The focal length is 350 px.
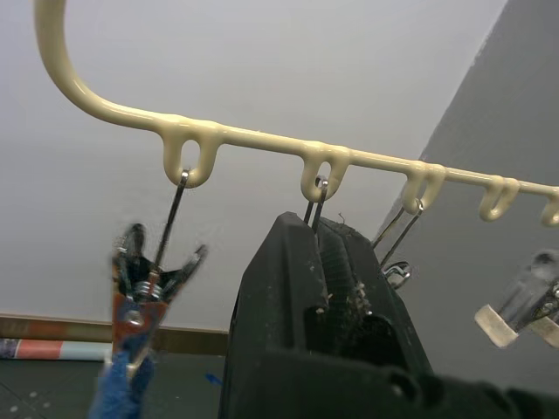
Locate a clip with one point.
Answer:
(317, 204)

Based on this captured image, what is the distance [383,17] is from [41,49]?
717 mm

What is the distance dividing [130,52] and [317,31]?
1.144 ft

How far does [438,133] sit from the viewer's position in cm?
81.9

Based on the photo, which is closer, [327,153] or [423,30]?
[327,153]

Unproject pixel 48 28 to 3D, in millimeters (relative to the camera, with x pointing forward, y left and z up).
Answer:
(102, 69, 54)

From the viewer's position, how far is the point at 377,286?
7.1 cm

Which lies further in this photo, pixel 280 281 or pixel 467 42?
pixel 467 42

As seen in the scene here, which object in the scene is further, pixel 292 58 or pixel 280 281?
pixel 292 58

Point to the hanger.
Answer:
(263, 140)

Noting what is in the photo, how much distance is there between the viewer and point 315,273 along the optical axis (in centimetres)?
7.0

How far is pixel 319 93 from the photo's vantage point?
2.362 ft

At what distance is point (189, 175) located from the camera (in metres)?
0.131

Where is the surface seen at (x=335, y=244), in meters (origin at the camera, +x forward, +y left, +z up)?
(0.082, -0.013, -0.008)

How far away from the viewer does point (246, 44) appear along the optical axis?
0.647m

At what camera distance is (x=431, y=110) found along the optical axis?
792 mm

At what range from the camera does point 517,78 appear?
658mm

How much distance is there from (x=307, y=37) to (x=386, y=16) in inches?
6.49

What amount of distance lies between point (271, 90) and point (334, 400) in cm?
70.1
